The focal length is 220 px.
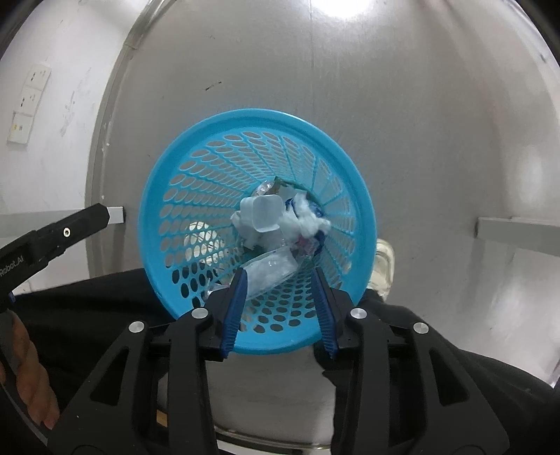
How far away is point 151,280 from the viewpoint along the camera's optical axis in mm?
233

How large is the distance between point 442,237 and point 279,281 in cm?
37.8

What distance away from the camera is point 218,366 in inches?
20.20

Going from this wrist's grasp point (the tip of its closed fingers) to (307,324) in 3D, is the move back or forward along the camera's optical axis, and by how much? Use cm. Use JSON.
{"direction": "forward", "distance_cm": 8.8}

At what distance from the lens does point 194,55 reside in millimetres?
479

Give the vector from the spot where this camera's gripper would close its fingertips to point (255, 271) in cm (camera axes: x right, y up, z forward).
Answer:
(-3.3, -3.3, 16.9)

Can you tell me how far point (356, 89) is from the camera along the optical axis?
15.85 inches

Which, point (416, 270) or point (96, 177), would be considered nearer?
point (416, 270)

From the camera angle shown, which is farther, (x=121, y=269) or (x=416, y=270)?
(x=121, y=269)

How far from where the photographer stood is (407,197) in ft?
1.30

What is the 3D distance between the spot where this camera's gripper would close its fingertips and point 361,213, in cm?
10.6

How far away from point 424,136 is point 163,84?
2.442 feet

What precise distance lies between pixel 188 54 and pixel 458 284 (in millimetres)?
1008

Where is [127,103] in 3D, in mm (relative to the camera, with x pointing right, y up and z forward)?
(-541, 425, 539)

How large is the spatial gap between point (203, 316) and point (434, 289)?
1.703 feet

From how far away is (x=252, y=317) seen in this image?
26.9 centimetres

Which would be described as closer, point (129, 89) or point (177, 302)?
point (177, 302)

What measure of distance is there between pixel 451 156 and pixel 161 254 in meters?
0.60

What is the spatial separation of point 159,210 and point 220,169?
0.366 ft

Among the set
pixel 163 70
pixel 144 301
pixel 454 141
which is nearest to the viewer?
pixel 144 301

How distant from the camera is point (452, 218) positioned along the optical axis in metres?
0.37

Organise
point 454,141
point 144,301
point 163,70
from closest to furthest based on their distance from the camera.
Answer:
point 144,301
point 454,141
point 163,70

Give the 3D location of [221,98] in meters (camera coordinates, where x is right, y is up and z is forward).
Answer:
(-0.146, 0.314, 0.468)

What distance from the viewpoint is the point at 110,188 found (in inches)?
22.15

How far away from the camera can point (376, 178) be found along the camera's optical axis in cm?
40.9

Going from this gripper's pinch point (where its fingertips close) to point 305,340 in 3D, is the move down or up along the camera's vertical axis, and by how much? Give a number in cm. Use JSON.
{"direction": "down", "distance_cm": 8.8}

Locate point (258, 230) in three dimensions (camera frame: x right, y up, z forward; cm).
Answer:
(-3.7, -1.5, 39.5)
